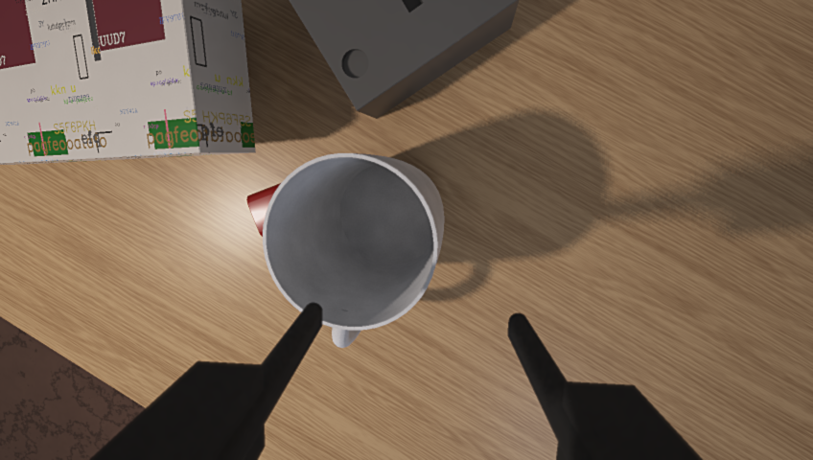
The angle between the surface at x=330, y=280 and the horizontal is 88°.
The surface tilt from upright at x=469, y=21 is 90°.
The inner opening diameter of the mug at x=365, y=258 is 86 millimeters.
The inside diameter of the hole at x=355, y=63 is 17 millimeters.
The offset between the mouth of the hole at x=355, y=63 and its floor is 4 millimeters.
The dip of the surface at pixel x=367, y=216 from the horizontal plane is 0°.
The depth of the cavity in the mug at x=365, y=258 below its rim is 111 millimeters.
